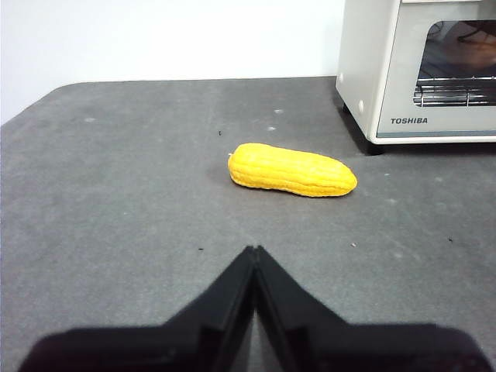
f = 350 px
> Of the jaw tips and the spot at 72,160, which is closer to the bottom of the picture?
The jaw tips
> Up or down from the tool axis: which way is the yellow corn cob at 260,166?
Down
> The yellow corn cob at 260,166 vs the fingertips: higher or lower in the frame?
Higher
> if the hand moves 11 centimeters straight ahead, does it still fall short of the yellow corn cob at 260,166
Yep
